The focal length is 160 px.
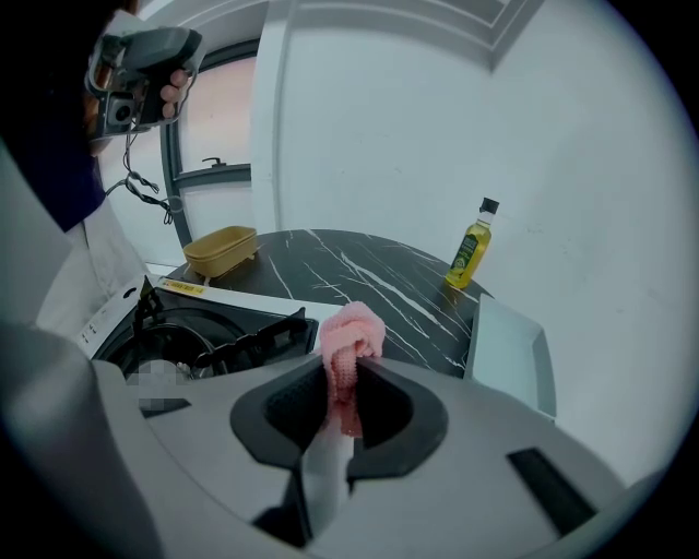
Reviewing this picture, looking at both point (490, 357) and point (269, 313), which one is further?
point (490, 357)

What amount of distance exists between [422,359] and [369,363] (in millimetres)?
160

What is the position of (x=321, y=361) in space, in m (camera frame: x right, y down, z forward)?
(-0.015, 0.049, 0.087)

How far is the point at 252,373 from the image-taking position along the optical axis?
66 millimetres

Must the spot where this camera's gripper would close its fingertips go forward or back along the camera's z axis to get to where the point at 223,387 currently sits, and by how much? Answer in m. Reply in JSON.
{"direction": "back", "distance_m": 0.056}

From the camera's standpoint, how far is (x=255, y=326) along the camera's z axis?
0.410 ft

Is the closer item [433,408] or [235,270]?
[433,408]

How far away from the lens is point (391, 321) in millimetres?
256

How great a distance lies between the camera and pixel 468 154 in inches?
22.10

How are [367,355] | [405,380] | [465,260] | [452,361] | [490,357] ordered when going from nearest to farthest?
[405,380] < [367,355] < [490,357] < [452,361] < [465,260]

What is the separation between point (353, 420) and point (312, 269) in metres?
0.299

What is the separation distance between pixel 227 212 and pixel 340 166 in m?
0.877

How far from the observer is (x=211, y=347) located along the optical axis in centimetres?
9.5

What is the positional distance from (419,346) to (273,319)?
201 millimetres

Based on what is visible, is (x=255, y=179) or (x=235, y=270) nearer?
(x=235, y=270)

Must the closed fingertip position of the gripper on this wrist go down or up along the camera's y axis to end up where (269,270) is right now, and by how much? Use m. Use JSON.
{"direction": "up", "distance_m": 0.064}

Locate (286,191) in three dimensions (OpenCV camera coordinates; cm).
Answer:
(-28.4, -39.3, 70.3)

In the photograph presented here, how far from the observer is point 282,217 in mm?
770

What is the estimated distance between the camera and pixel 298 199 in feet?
2.373

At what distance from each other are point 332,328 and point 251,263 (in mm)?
334

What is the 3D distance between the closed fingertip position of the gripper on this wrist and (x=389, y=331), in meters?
0.154

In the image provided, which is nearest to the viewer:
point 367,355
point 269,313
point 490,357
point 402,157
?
point 367,355

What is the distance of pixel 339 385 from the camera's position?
0.089 metres

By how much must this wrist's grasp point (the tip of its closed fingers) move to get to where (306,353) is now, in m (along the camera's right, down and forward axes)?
(-0.024, 0.005, 0.008)

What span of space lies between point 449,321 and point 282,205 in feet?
2.648

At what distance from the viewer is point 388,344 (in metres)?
0.219

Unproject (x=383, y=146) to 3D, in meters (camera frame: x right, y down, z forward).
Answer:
(0.157, -0.550, 0.595)
